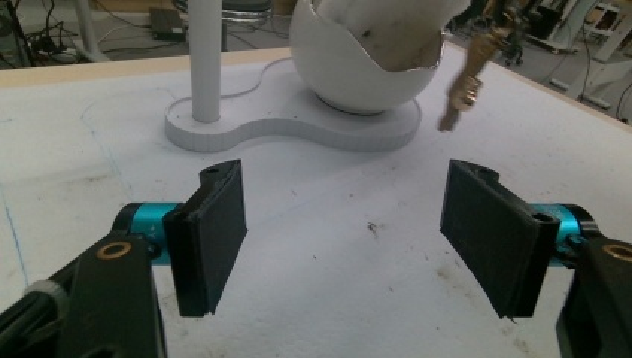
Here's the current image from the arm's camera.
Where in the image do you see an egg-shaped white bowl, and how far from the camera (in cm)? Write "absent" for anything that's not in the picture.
(356, 66), 24.4 cm
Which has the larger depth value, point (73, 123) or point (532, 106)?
point (532, 106)
